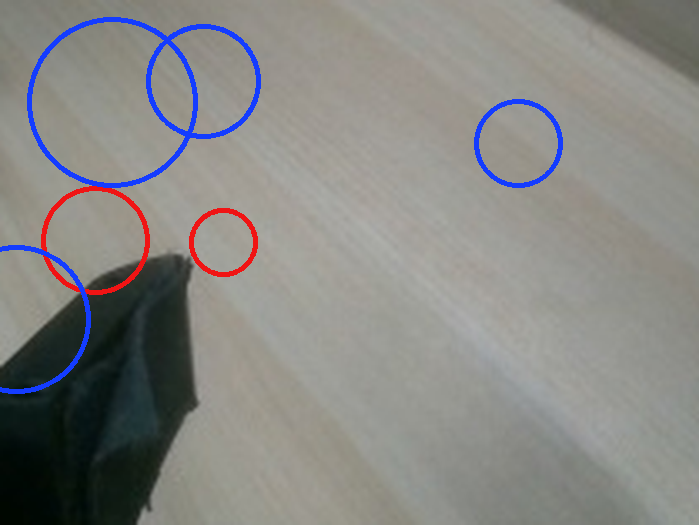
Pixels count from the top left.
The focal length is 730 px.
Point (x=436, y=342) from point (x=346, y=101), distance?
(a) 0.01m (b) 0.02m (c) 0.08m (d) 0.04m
c

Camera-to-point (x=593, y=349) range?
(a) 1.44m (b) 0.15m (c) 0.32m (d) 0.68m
b

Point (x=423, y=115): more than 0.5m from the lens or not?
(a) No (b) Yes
a

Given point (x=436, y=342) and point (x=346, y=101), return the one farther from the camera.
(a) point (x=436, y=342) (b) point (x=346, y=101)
b

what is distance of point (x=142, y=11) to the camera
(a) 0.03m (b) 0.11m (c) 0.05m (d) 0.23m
d

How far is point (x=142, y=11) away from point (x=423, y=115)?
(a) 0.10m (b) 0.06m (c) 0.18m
a

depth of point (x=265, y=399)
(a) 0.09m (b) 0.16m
b

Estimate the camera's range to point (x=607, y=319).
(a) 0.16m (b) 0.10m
a

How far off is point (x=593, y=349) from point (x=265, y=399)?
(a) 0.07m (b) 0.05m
a

